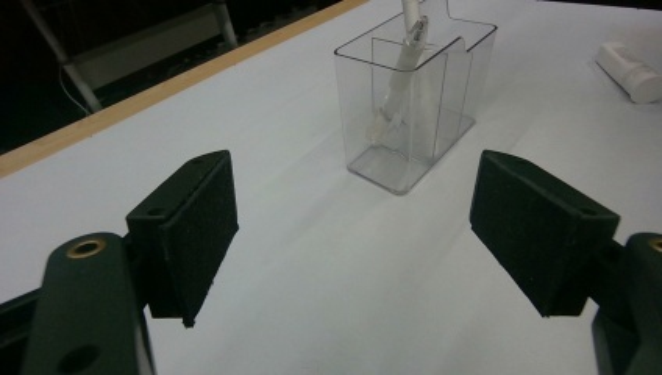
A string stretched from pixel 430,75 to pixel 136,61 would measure 177.4 centimetres.
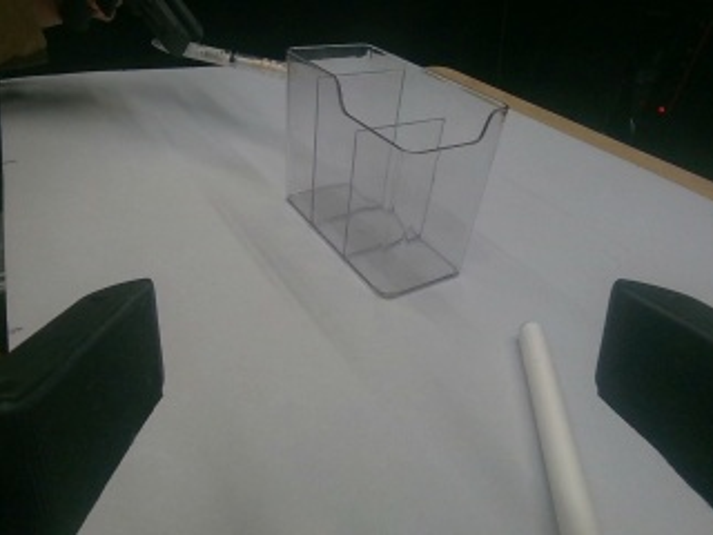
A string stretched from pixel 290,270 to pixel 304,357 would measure 6.7 centimetres.
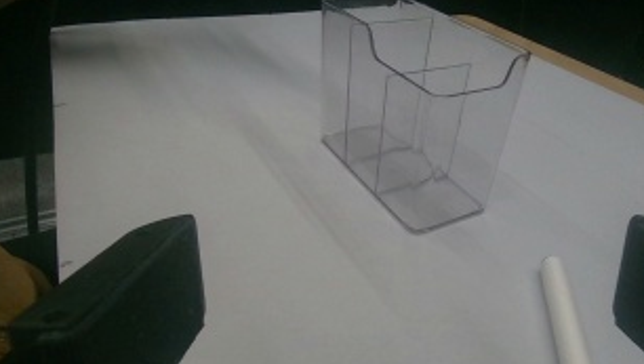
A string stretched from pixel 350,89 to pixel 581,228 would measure 16.8 centimetres.
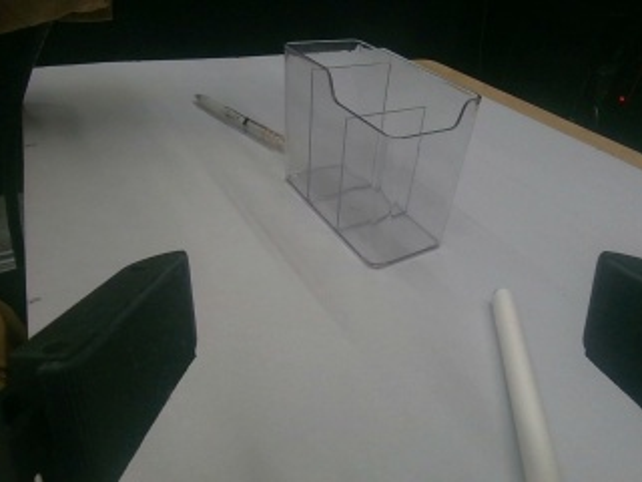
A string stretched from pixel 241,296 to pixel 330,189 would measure 9.0 centimetres.
